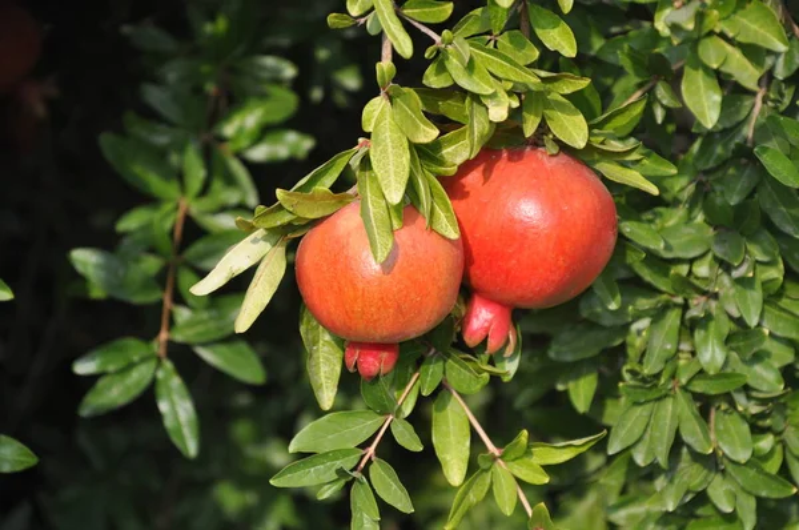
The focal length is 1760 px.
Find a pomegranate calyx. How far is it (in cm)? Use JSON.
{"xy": [488, 324], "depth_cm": 84.1}
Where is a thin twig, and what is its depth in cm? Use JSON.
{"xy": [171, 277], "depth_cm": 107.4}
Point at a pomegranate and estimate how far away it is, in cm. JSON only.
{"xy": [526, 236], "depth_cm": 79.8}
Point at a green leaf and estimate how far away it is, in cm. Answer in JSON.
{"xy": [321, 358], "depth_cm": 86.0}
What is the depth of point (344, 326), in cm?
79.0
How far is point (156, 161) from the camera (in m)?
1.096
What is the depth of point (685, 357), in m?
0.937
